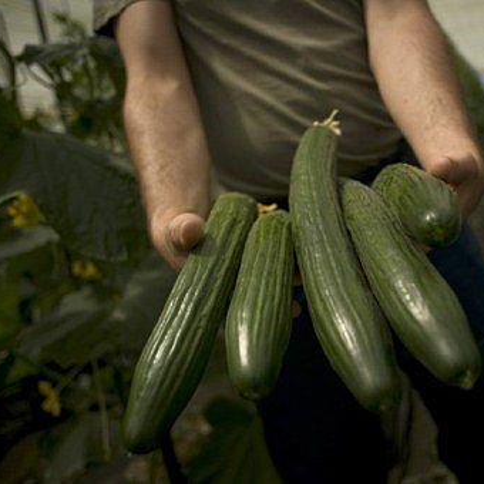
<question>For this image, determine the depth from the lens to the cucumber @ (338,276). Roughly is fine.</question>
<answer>75 centimeters.</answer>
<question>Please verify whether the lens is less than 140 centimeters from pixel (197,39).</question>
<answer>Yes.</answer>
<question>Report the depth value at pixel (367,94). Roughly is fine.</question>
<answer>108 centimeters.</answer>
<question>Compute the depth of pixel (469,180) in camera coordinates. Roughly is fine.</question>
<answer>86 centimeters.</answer>
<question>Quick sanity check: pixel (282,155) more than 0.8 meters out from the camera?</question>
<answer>Yes.</answer>
